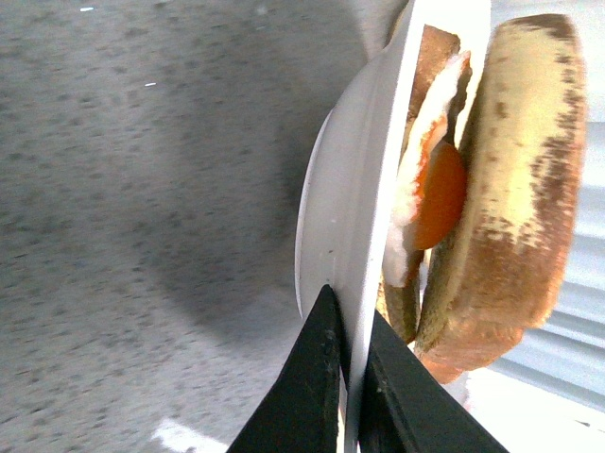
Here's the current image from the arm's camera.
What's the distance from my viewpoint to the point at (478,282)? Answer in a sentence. The point at (478,282) is at a depth of 10.8 cm.
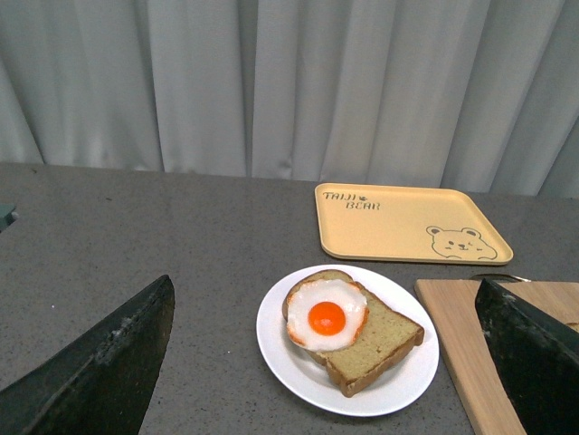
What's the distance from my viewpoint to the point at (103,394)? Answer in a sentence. The point at (103,394) is at a depth of 6.8 cm.
